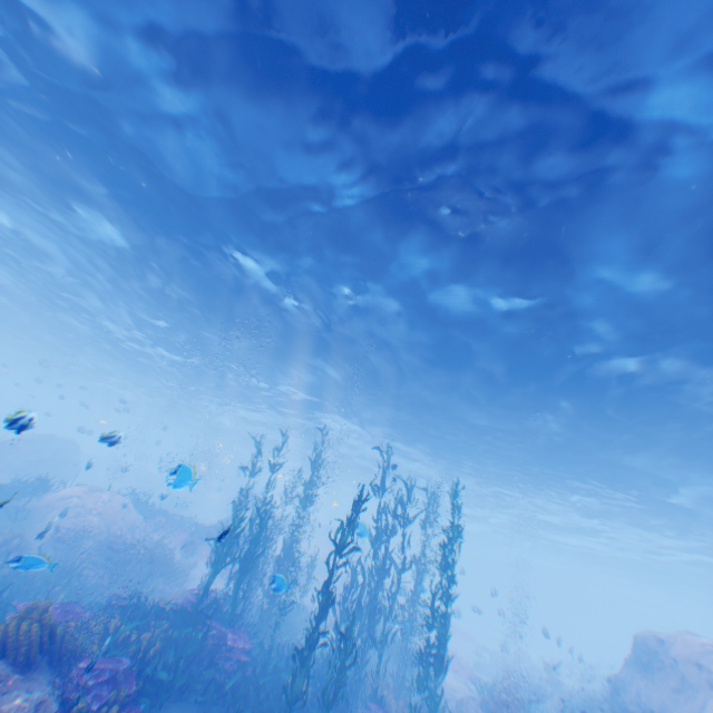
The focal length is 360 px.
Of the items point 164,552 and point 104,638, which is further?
point 164,552

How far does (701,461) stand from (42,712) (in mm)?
23859

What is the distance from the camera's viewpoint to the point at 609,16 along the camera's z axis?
570 cm

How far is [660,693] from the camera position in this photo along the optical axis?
1356 centimetres

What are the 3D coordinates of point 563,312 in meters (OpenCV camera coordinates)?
(6.58, -1.40, 11.34)

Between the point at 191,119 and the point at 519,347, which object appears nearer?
the point at 191,119

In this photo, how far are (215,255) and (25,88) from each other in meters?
6.59

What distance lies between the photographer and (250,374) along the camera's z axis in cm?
2444

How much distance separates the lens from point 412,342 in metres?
15.3

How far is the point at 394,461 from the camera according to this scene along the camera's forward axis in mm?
32812

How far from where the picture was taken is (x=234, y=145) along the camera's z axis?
966 centimetres

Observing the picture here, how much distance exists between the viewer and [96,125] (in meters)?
10.4

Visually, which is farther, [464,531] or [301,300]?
[464,531]

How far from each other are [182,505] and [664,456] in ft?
141

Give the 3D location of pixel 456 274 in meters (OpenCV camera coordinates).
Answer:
(3.16, -2.59, 11.30)

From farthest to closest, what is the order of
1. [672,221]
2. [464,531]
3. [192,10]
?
[464,531]
[672,221]
[192,10]

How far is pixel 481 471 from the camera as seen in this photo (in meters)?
27.8

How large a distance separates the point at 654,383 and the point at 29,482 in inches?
1097

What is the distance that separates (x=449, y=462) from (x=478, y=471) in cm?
232

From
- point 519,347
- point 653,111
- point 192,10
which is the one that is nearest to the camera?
point 653,111

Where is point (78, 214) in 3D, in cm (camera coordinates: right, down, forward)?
(-1124, -575, 1442)

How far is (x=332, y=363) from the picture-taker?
1927 centimetres

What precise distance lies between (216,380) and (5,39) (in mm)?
21179
